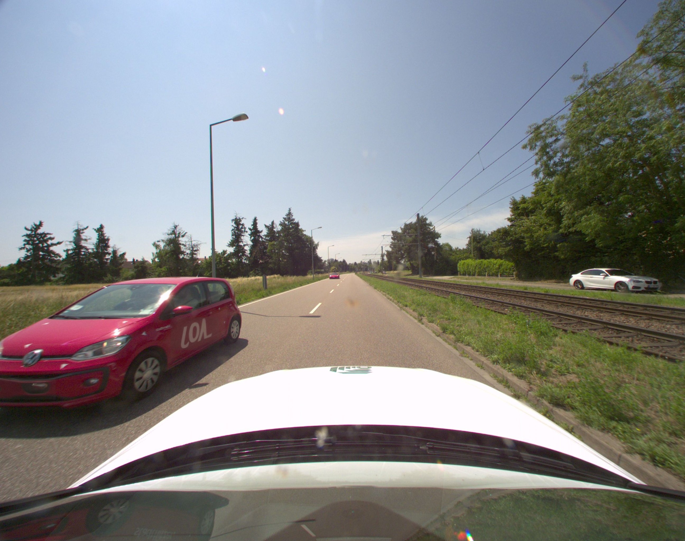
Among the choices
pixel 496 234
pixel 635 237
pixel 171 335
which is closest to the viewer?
pixel 171 335

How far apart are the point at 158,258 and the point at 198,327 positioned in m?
92.2

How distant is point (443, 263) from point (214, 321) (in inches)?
2327

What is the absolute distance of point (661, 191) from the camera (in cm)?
1582

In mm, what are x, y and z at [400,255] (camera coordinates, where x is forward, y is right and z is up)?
(74053, 15322, 3779)

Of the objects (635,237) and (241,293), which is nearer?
(241,293)

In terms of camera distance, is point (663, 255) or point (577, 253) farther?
point (577, 253)

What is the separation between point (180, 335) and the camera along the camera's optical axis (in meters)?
3.81

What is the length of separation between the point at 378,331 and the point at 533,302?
8411mm

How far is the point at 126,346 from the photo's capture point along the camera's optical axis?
11.4ft

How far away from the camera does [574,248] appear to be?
70.6ft

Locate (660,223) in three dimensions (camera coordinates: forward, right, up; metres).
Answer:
(15.13, 18.48, 2.64)

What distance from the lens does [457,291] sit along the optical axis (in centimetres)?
1741

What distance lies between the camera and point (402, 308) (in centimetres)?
1001

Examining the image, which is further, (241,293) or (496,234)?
(496,234)

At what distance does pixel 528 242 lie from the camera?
2421 cm

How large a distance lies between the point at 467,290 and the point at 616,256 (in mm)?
11230

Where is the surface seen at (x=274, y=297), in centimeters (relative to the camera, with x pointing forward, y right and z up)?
(1576, -447, -174)

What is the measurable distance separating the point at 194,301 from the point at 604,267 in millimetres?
22406

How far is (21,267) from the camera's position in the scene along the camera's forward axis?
77.9m

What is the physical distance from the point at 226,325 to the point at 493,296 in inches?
520

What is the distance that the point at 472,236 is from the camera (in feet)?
201

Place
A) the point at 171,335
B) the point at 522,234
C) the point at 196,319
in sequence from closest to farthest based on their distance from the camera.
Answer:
the point at 171,335 < the point at 196,319 < the point at 522,234
